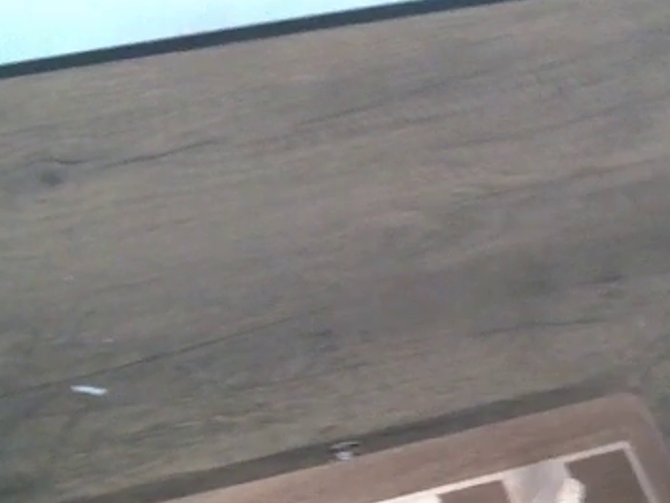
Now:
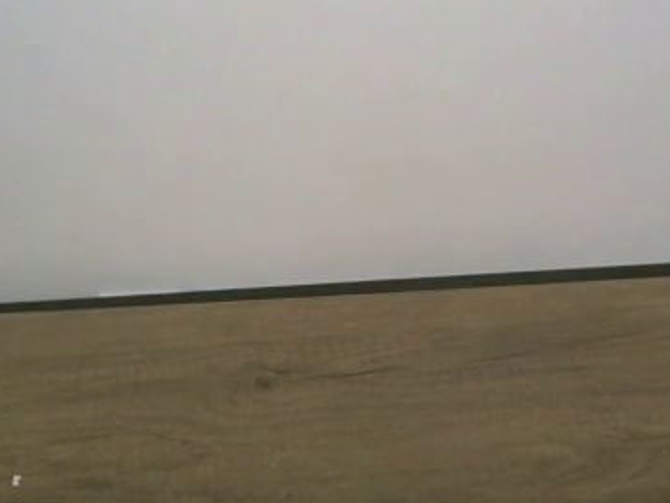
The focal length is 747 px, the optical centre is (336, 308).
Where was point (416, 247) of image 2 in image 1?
out of view
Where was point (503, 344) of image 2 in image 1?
[341, 98]
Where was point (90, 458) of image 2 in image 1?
out of view
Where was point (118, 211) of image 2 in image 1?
out of view
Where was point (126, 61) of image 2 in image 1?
out of view
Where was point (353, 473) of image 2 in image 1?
[167, 275]
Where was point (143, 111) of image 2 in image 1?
out of view
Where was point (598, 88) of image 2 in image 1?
out of view
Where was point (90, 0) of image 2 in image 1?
out of view
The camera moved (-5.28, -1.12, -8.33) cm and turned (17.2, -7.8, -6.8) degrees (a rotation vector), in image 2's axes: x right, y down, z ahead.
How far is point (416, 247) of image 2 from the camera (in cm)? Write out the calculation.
Same point in image 1: out of view, so can't triangulate
Depth by eye ≈ 65.1 cm
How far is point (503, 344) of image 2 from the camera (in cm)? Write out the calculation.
Same point in image 1: (341, 98)
Lens distortion: small
Without the rotation = (341, 98) rotated by (-17.2, 7.8, 6.8) degrees = (453, 334)
Disparity in x = 453 - 503 = -50 px
Pixels from centre = 453 - 336 = 117 px
Depth = (focal length × move right - pixels from centre × move ahead) / disparity = (747 × (-5.28) - 117 × (-8.33)) / (-50) = (-3944.16 - (-974.61)) / (-50) = -2969.55 / (-50) = 59.4 cm
